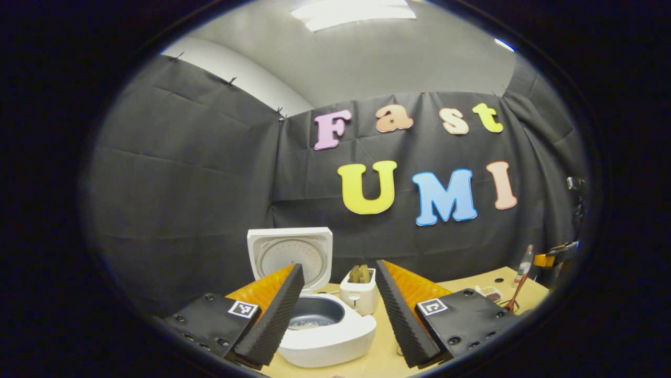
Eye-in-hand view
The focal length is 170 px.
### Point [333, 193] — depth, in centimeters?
approximately 103.9 cm

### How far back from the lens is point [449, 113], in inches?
approximately 31.4 in

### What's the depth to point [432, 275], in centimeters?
approximately 68.9 cm

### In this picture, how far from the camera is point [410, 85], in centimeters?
approximately 206.7 cm

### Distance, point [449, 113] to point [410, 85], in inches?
approximately 77.6 in

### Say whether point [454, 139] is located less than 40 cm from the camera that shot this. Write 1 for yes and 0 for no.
0

